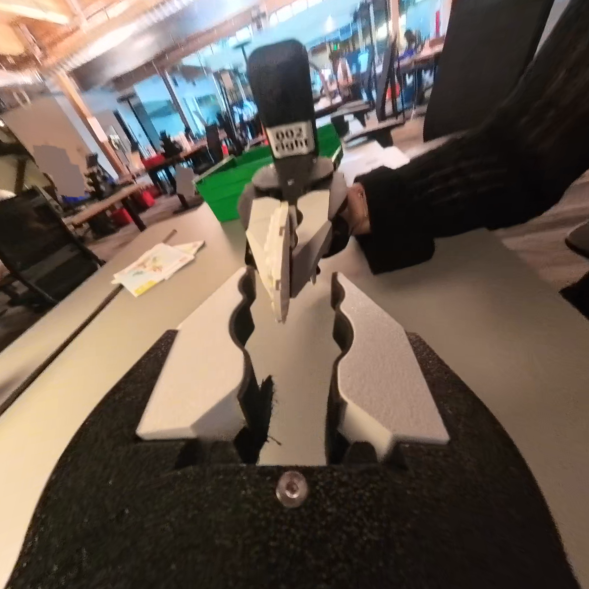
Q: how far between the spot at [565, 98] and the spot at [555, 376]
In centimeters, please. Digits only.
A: 25.9
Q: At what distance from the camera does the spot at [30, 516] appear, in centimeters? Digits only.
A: 19.7
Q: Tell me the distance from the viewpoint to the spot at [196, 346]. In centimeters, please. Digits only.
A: 8.5
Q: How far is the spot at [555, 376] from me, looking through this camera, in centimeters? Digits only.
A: 16.8
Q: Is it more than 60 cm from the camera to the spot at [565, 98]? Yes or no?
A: No
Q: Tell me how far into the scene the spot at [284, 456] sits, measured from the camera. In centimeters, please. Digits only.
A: 17.8
